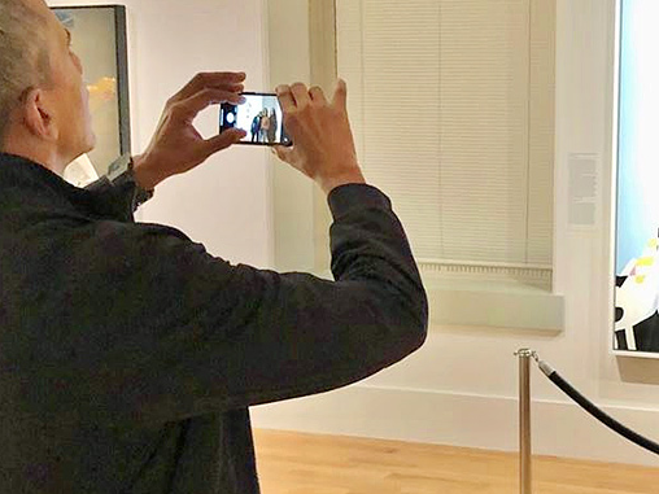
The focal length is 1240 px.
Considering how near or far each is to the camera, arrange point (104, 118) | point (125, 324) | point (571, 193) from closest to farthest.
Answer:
point (125, 324) < point (571, 193) < point (104, 118)

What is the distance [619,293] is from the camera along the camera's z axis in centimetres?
563

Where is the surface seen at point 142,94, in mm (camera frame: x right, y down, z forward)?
(-988, -815, 6881)

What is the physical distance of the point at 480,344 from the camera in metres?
6.16

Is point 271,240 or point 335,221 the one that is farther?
point 271,240

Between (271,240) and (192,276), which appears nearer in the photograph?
(192,276)

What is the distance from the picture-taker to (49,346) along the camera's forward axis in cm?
127

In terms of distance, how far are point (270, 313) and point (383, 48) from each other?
5.47 meters

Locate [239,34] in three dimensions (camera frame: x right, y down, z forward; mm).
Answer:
(-451, -1092, 6553)

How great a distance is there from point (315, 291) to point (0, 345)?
32 cm

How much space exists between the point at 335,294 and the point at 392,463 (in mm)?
4709

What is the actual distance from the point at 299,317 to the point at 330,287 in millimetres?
55

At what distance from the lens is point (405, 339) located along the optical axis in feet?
4.45

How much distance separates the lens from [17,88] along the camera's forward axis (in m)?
1.35

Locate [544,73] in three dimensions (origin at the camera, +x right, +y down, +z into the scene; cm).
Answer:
(109, -89, 624)

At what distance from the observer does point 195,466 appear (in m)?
1.37

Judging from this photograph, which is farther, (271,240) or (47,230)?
(271,240)

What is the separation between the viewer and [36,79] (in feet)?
4.47

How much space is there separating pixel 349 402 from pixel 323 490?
1011 millimetres

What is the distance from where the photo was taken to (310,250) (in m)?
6.89

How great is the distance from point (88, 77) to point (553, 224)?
8.69 ft

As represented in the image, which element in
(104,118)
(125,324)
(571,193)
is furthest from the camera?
(104,118)

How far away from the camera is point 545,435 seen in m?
5.90
